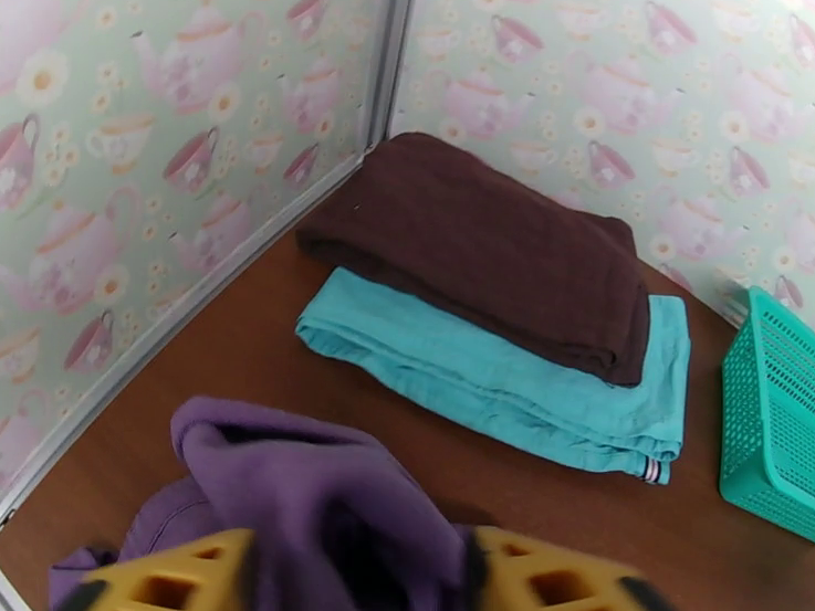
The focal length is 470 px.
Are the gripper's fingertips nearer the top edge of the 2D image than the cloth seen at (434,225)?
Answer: no
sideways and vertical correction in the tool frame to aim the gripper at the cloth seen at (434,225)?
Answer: right by 2.3in, then down by 1.5in
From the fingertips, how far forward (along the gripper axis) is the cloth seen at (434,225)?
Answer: about 14.2in
